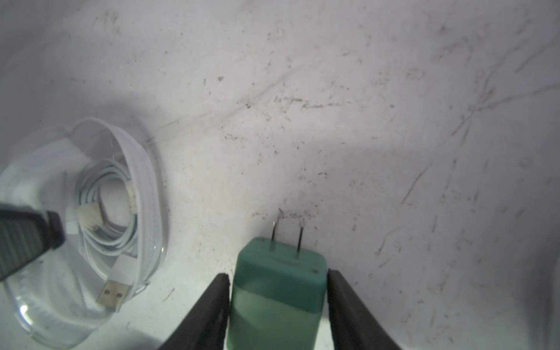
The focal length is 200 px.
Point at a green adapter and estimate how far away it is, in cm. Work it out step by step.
Pixel: (281, 272)
Opposite edges: (233, 283), (325, 293)
Span in pixels = √((325 − 233)² + (293 − 283)²) = 93 px
Real span ≈ 4.0 cm
Distance = focal length × real span / span in pixels = 200 × 4.0 / 93 = 8.6 cm
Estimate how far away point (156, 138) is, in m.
0.129
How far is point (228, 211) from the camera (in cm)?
11.7
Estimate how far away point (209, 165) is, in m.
0.120
